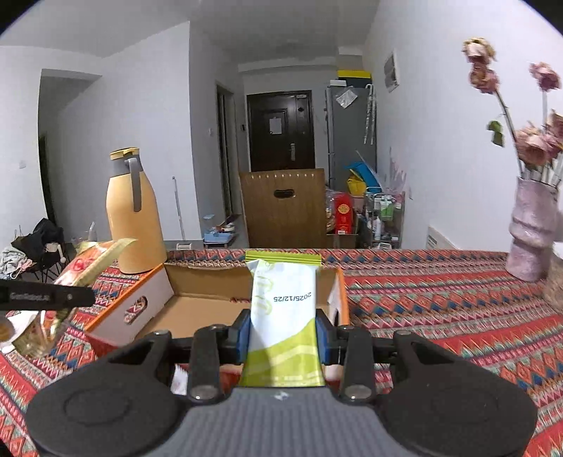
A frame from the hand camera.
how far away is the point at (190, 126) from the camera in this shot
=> 2401 mm.
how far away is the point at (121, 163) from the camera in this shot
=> 509 mm.
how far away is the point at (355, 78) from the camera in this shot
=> 2467 mm.
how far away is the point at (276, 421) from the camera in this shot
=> 47 mm.
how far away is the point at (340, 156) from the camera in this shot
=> 2755 mm.
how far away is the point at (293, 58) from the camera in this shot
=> 3499 mm.
